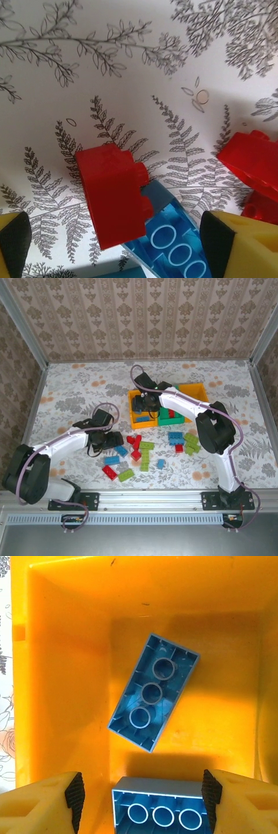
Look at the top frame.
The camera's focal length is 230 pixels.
Q: how far are the fingertips from the red brick at (115, 193)?

1.9 centimeters

offset fingertips→the upturned blue brick at (173, 246), gripper frame, all three axes
A) left 2.9 centimeters, up 2.3 centimeters, forward 0.7 centimeters B) right 2.9 centimeters, down 2.3 centimeters, forward 0.7 centimeters C) left 2.9 centimeters, down 2.3 centimeters, forward 0.7 centimeters D) right 2.9 centimeters, up 2.3 centimeters, forward 0.7 centimeters

B

